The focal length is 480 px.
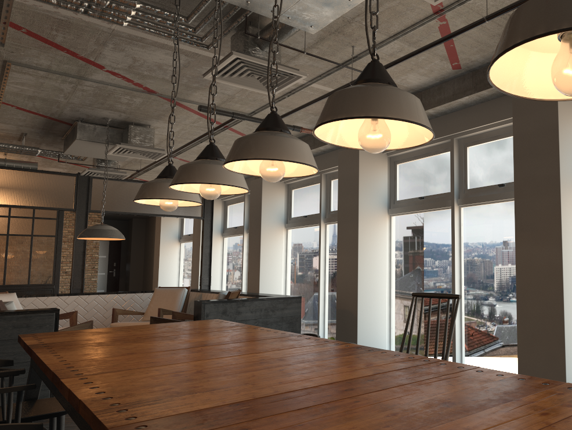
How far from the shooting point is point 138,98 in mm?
6266

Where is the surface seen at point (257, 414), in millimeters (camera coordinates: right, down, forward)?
(-67, 517, 1331)

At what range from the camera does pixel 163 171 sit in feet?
10.5

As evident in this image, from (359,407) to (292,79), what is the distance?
3331 mm

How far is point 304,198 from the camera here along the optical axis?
27.1ft

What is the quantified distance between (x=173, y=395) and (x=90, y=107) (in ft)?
19.0

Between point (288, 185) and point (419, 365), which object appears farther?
point (288, 185)

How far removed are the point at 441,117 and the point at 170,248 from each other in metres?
9.52

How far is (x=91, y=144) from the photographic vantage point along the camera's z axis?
768 cm

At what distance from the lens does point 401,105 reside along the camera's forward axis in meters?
1.29

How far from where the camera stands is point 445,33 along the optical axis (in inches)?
151

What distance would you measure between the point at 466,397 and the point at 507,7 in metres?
2.47

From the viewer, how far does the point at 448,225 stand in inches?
207

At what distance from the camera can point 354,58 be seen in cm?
450

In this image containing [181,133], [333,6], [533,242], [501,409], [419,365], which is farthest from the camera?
[181,133]

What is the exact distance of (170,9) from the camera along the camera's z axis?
4.07 metres

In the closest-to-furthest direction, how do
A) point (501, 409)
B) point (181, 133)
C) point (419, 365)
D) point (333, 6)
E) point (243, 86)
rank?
point (501, 409) < point (419, 365) < point (333, 6) < point (243, 86) < point (181, 133)

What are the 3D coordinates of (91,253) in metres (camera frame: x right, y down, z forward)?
(-4.51, 0.94, 13.86)

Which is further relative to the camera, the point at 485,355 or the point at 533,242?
the point at 485,355

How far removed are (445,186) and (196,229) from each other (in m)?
6.78

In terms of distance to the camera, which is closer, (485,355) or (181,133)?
(485,355)

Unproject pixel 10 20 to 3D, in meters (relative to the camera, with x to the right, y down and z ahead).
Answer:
(-2.03, -1.50, 4.60)

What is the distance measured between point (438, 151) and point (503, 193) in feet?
3.82
